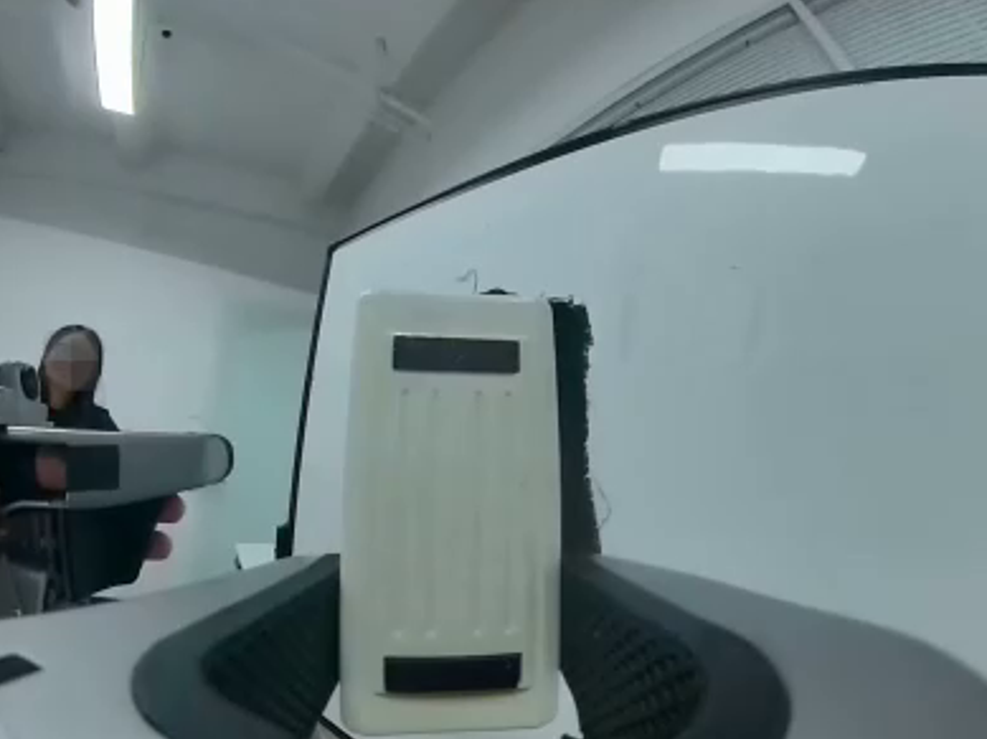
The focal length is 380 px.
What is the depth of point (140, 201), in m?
2.170
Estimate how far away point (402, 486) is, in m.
0.089
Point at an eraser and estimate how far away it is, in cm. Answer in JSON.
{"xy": [442, 488], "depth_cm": 8.9}
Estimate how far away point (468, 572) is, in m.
0.083
